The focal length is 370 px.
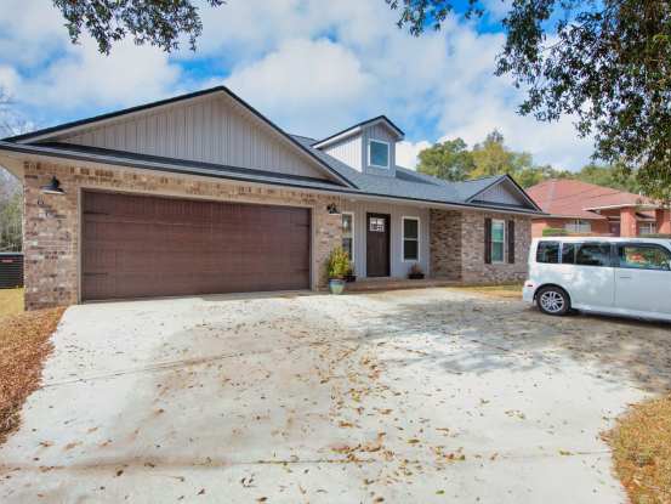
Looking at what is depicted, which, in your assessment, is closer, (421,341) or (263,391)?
(263,391)

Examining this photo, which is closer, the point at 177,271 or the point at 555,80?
the point at 555,80

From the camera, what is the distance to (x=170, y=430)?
3.00 meters

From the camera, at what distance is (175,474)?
244cm

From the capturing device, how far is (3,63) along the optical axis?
61.2 feet

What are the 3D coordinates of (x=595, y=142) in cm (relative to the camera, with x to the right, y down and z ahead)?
(545, -229, 789)

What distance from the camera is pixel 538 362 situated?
4.90 meters

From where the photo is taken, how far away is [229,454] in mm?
2676

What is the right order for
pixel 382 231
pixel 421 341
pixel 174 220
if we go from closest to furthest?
pixel 421 341 → pixel 174 220 → pixel 382 231

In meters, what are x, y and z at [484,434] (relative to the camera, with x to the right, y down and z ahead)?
(1.23, 1.50, 3.08)

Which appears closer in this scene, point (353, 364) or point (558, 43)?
point (353, 364)

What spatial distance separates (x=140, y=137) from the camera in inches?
336

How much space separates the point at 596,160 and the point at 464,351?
19.7 ft

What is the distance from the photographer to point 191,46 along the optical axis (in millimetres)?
6730

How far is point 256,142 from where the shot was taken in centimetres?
1023

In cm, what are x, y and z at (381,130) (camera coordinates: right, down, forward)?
(185, -488, 1497)

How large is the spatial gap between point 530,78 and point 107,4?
312 inches

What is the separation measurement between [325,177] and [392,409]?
342 inches

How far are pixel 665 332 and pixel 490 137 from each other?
47.2 m

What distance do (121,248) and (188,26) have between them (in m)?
4.86

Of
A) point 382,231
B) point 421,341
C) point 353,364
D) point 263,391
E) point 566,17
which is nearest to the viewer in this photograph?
point 263,391

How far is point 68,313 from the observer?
22.9 ft

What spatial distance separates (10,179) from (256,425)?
35259mm
